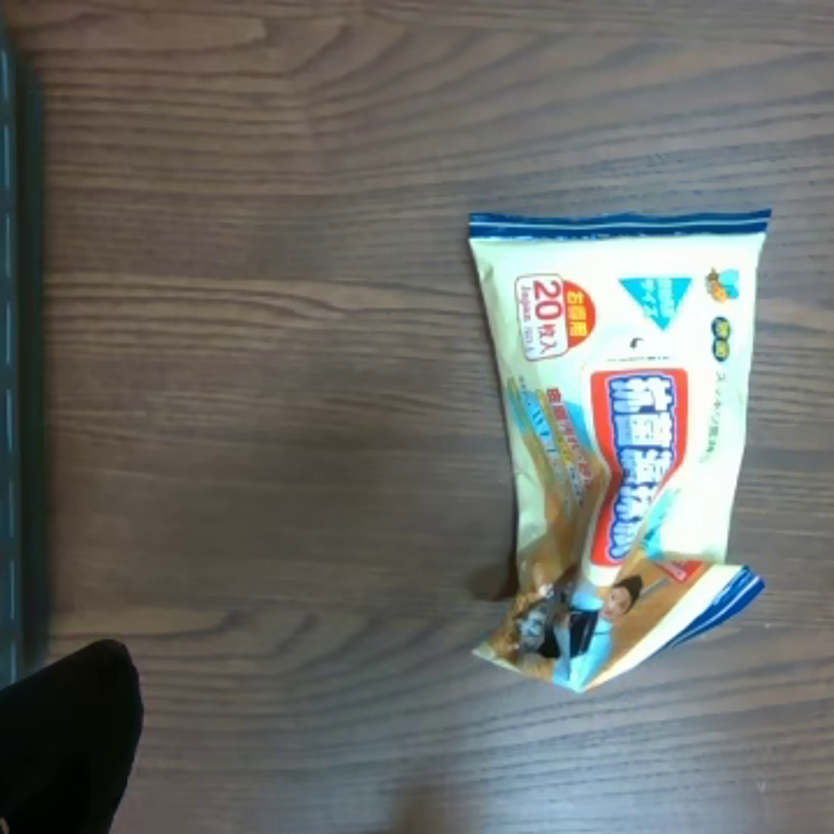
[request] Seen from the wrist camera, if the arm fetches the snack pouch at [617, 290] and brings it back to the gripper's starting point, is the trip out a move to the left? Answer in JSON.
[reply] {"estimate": "no"}
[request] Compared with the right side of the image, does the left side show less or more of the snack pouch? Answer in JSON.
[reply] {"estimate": "less"}
